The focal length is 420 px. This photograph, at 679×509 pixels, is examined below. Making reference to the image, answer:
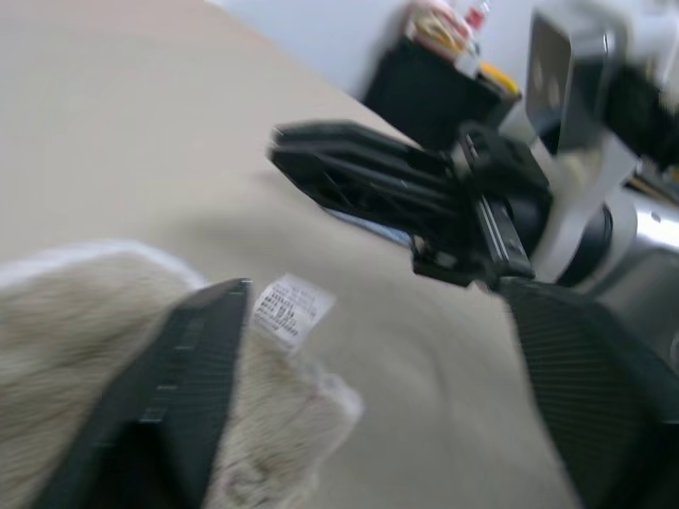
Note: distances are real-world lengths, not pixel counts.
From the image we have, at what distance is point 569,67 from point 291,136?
95 mm

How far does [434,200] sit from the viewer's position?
15.5cm

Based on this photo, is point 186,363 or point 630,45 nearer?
point 186,363

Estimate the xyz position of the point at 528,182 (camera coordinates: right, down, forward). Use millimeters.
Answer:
(66, -26, 146)

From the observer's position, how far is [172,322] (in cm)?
7.4

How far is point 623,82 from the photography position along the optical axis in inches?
4.48

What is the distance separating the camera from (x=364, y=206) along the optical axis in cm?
16.5

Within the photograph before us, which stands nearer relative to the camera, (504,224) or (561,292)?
(561,292)

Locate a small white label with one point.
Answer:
(286,310)

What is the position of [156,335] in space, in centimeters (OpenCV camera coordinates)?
(-3.1, 1.3, 7.1)

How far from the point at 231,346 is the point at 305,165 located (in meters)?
0.087

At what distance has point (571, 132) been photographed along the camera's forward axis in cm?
12.7

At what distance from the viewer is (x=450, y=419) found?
22.1 centimetres

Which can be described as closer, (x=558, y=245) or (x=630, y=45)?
(x=630, y=45)

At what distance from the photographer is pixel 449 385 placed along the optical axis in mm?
243

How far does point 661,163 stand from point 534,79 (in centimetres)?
4.8

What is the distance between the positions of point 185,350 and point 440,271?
0.411 ft

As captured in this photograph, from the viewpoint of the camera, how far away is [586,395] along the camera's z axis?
0.071m
